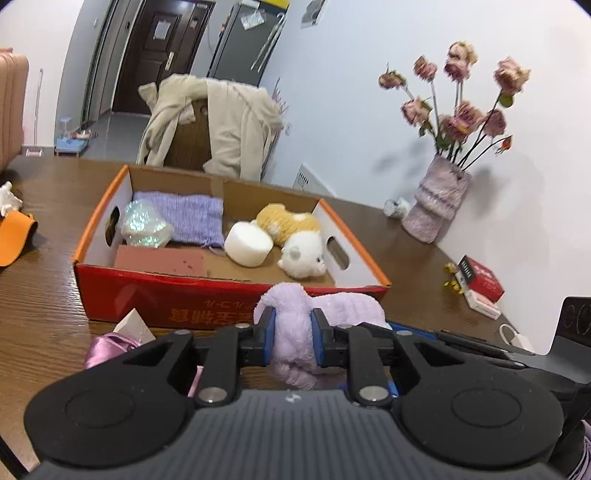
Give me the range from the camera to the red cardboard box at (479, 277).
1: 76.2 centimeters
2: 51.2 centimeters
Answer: 2: 51.2 centimeters
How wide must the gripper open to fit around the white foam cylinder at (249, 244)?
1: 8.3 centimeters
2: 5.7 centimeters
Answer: 2: 5.7 centimeters
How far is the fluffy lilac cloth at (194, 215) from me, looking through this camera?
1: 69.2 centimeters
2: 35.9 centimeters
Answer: 2: 35.9 centimeters
